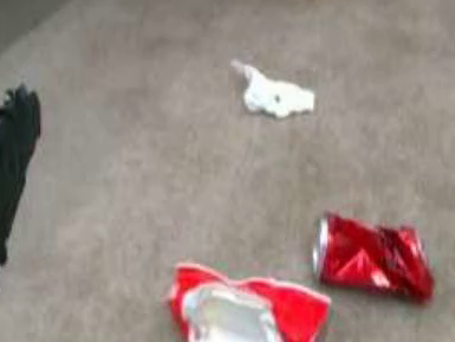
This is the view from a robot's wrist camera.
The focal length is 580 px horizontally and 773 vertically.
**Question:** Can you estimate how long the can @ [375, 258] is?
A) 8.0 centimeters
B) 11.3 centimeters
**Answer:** B) 11.3 centimeters

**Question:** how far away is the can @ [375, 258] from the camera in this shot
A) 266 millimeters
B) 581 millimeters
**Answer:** B) 581 millimeters

